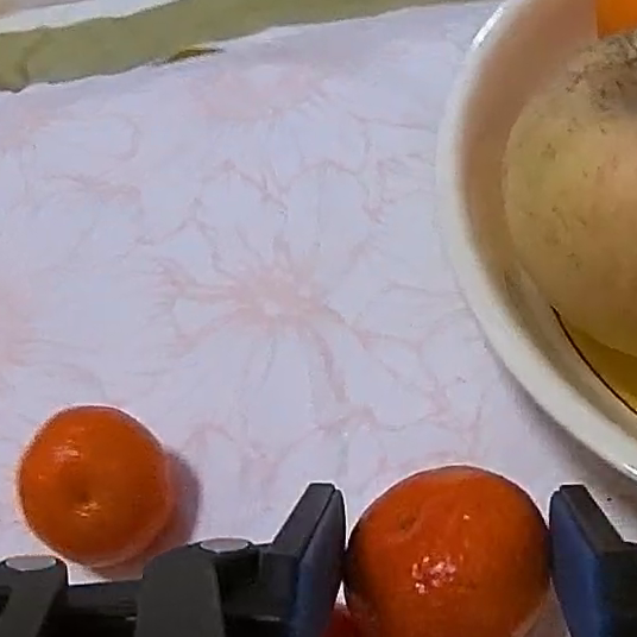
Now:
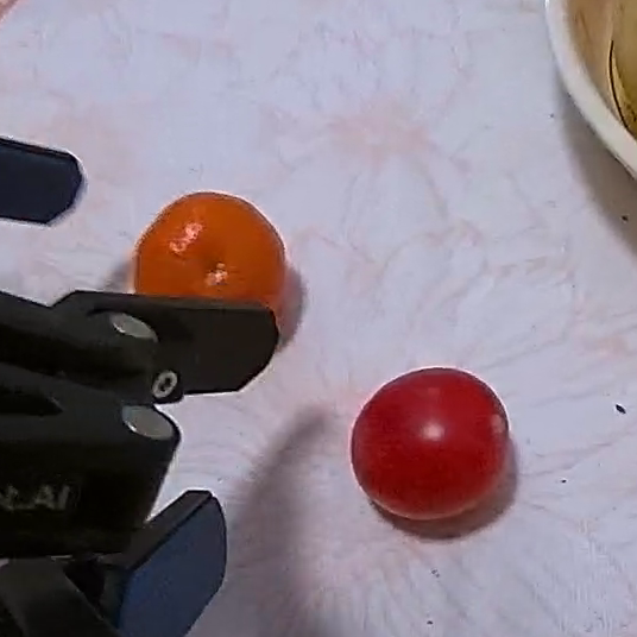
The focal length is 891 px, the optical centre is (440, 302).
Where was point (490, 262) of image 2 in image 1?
[388, 459]
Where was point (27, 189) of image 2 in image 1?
moved
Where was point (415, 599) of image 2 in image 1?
out of view
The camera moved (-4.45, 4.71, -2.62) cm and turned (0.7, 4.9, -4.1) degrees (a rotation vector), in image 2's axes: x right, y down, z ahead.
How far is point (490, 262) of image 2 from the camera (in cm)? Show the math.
Same point in image 1: (388, 459)
Lens distortion: small
Corrected for the turn = (388, 459) rotated by (-0.7, -4.9, 4.1) degrees = (299, 465)
Parallax in y = 465 - 262 = 203 px
Pixels from centre = 465 - 302 = 163 px
Depth = (focal length * move down - pixels from centre * move ahead) / parallax = (891 * 4.71 - 163 * (-2.62)) / 203 = (4196.61 - (-427.06)) / 203 = 4623.67 / 203 = 22.8 cm
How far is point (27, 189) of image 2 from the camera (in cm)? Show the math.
Same point in image 1: it moved, so can't triangulate
Depth ≈ 17.9 cm
